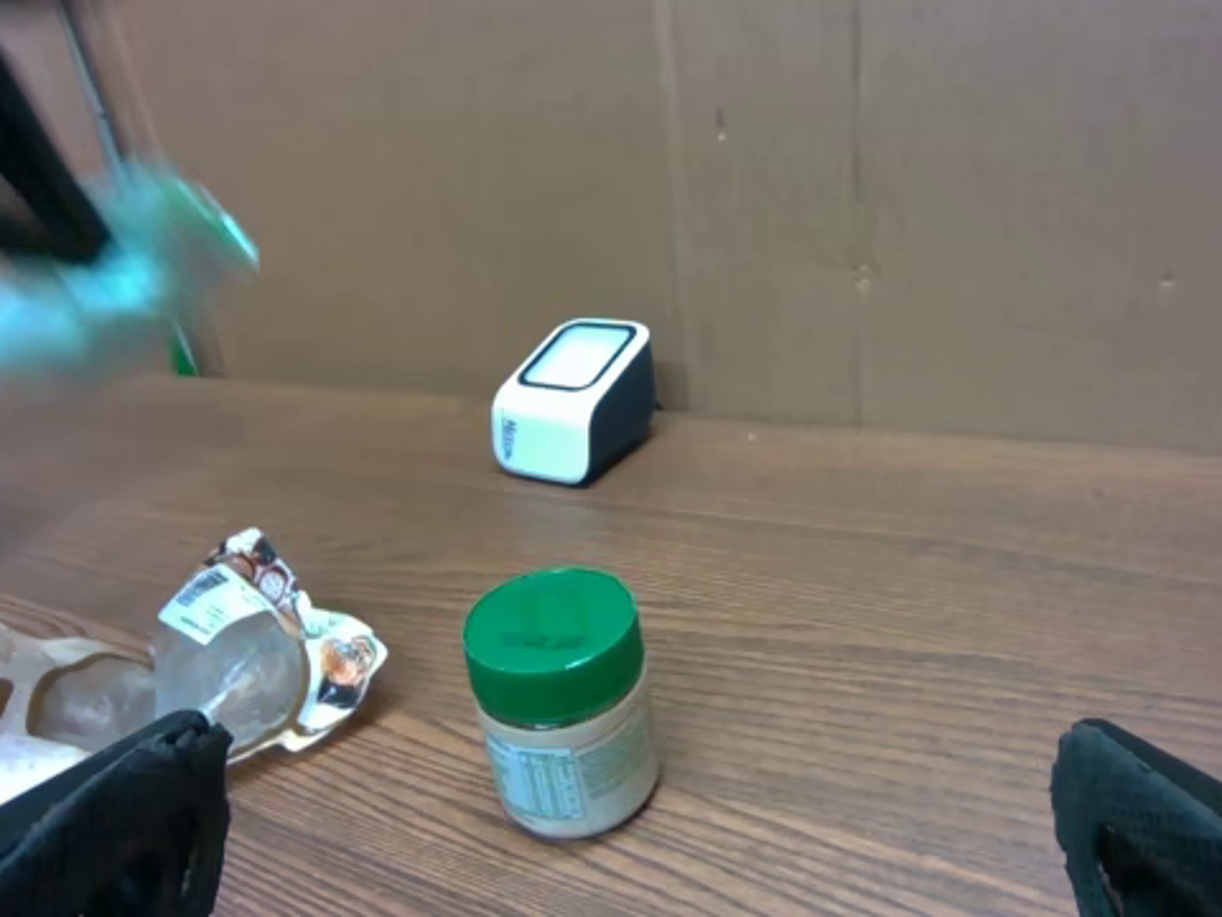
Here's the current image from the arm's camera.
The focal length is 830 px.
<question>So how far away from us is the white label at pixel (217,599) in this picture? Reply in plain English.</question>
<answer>The depth of the white label at pixel (217,599) is 0.409 m.</answer>
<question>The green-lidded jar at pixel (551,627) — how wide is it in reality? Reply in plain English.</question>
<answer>The physical width of the green-lidded jar at pixel (551,627) comes out to 0.062 m.</answer>
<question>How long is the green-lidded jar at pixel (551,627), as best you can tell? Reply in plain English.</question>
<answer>The longest measurement of the green-lidded jar at pixel (551,627) is around 0.101 m.</answer>
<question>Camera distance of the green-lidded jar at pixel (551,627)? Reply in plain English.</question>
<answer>The depth of the green-lidded jar at pixel (551,627) is 0.305 m.</answer>
